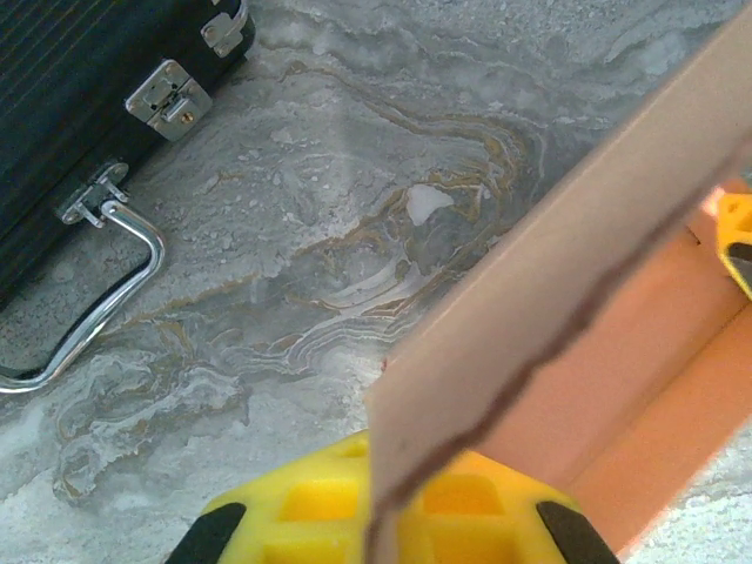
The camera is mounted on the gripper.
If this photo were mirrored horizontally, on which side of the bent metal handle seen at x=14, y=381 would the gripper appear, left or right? left
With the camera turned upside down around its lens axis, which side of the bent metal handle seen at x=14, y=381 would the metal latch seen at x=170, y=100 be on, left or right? left
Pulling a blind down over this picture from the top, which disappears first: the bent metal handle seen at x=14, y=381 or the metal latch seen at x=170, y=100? the metal latch
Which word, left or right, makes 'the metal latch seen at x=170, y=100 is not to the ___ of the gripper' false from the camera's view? left
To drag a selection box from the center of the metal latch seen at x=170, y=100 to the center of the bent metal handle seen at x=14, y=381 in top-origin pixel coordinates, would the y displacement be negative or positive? positive
